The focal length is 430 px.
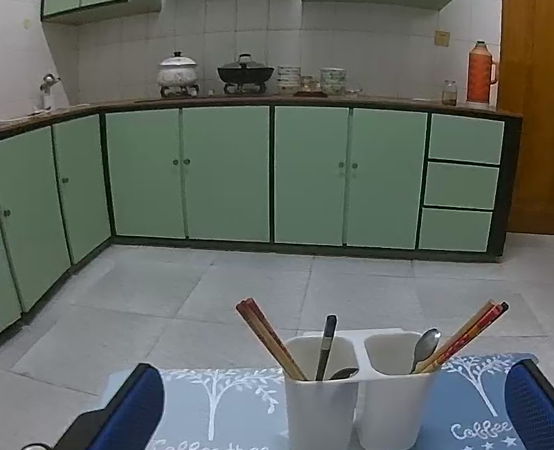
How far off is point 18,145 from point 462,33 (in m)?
2.336

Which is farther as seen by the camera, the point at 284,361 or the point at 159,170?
the point at 159,170

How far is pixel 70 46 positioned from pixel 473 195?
2.646 m

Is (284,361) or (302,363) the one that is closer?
(284,361)

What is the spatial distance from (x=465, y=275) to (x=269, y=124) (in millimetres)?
1191

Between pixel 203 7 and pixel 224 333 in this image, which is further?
pixel 203 7

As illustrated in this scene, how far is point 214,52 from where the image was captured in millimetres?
2422

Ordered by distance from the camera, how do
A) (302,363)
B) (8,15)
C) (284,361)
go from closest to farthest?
(284,361)
(302,363)
(8,15)

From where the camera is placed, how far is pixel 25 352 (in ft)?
4.447

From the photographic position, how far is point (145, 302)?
5.673ft

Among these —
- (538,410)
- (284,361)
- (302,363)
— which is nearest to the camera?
(538,410)

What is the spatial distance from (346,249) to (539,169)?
138.6 cm

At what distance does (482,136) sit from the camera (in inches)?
70.59

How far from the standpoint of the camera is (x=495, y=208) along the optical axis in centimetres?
189.5

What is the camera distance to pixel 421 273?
1.927 m

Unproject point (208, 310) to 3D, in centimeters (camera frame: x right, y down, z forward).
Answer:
(-27.9, 34.0, 167.4)

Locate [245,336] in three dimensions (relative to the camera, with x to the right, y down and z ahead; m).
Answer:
(-0.119, 0.401, 1.499)

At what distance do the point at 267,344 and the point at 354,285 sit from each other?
156.0 centimetres

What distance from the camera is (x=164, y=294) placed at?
179.1cm

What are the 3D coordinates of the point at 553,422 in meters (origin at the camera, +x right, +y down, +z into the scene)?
(0.064, 0.047, 0.076)

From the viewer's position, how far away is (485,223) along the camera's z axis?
6.342 ft

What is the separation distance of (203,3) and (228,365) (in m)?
2.088

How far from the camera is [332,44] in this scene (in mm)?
2290
